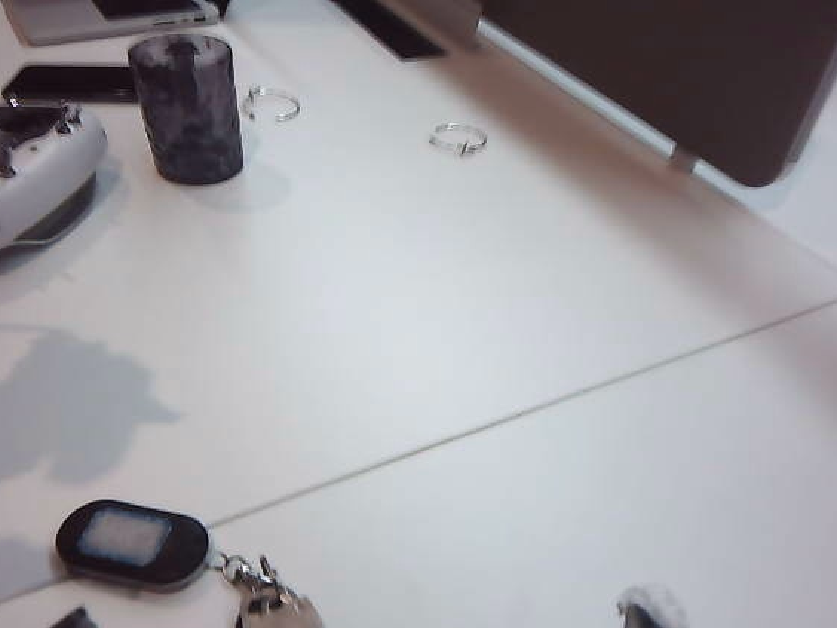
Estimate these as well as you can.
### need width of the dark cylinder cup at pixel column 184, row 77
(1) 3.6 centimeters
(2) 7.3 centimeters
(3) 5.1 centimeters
2

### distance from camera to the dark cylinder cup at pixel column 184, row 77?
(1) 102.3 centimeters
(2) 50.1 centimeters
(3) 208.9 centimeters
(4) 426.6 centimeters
2

